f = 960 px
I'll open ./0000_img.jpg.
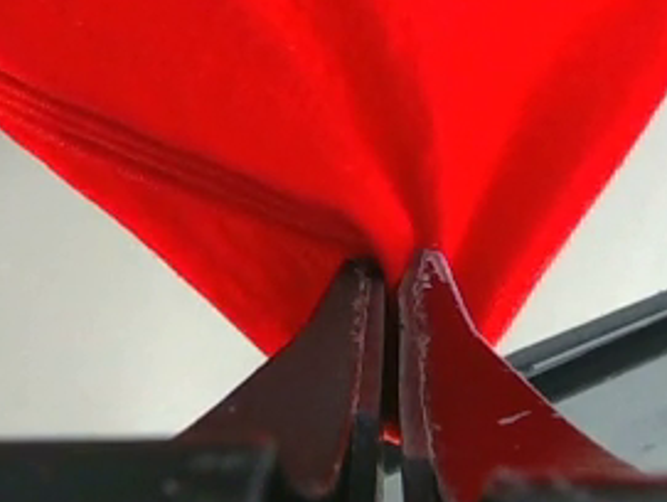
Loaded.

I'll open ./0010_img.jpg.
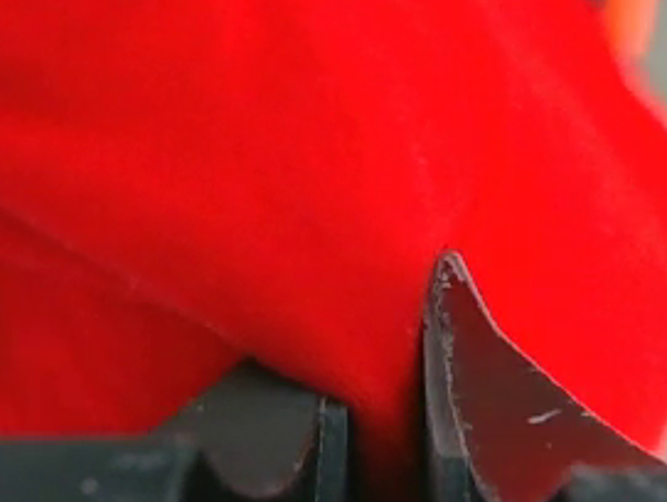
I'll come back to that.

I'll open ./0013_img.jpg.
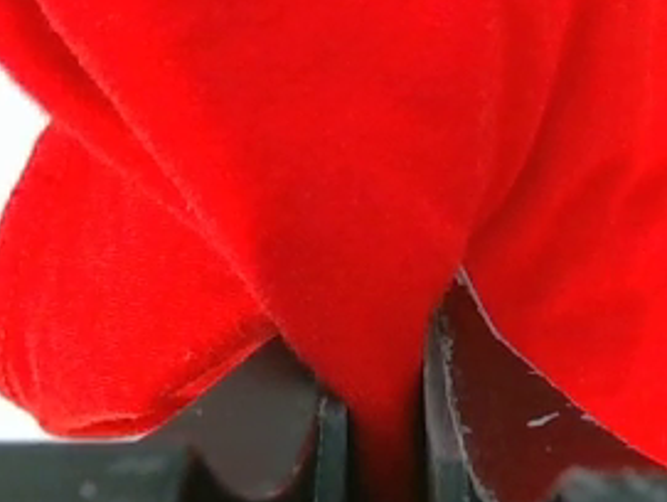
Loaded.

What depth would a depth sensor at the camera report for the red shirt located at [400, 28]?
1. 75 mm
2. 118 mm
2. 118 mm
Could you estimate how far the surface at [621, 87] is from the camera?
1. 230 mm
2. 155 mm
2. 155 mm
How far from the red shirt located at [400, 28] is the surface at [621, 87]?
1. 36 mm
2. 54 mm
2. 54 mm
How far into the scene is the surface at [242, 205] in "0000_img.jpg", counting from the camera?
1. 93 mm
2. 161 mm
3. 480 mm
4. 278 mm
2. 161 mm
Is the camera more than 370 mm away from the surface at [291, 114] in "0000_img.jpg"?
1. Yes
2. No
2. No
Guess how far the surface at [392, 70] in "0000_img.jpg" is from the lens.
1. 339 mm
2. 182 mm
2. 182 mm
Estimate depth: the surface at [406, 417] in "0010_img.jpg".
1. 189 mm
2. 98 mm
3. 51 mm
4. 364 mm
2. 98 mm
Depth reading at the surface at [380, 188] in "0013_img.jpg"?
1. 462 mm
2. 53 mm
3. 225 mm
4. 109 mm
4. 109 mm
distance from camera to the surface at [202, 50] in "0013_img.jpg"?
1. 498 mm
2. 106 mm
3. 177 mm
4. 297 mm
2. 106 mm
